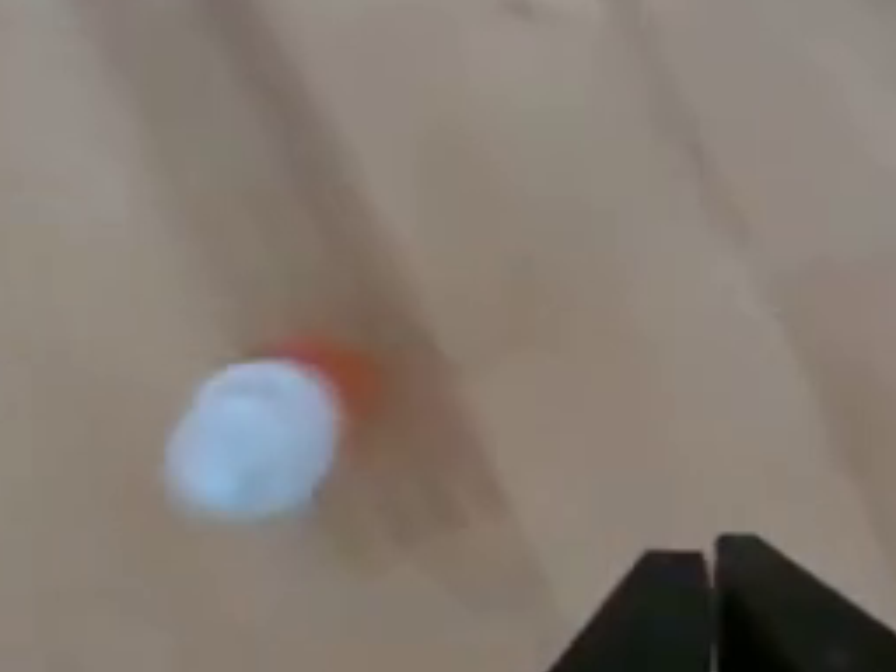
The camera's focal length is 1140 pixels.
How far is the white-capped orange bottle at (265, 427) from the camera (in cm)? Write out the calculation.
Physical size ≈ 1.8 cm
Edges: (197, 388), (333, 467)
Apparent size = √((333 - 197)² + (467 - 388)²) = 157 px
Depth = focal length · physical size / apparent size = 1140 · 1.8 / 157 = 13.1 cm
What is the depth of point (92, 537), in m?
0.162
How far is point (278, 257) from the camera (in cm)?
15.9
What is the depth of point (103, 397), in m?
0.160
